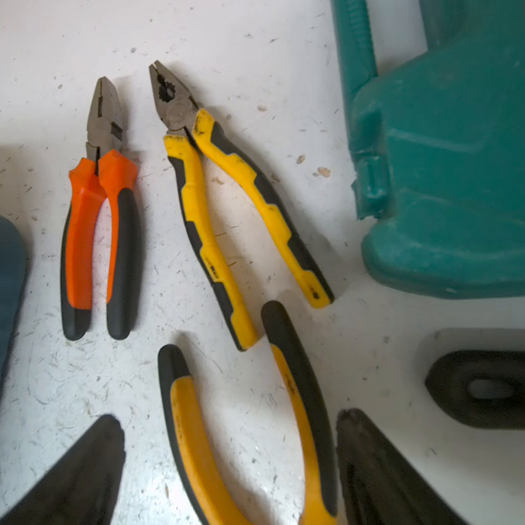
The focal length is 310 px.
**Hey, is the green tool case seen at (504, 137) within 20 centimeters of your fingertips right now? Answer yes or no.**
yes

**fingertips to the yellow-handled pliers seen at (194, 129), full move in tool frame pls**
left 2.3 centimeters, up 7.0 centimeters and forward 12.9 centimeters

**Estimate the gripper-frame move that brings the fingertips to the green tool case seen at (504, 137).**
right 8.0 centimeters, up 7.7 centimeters and forward 3.8 centimeters

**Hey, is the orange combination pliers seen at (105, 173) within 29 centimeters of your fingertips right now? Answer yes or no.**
yes

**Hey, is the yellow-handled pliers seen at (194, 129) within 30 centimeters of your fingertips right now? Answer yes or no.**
yes

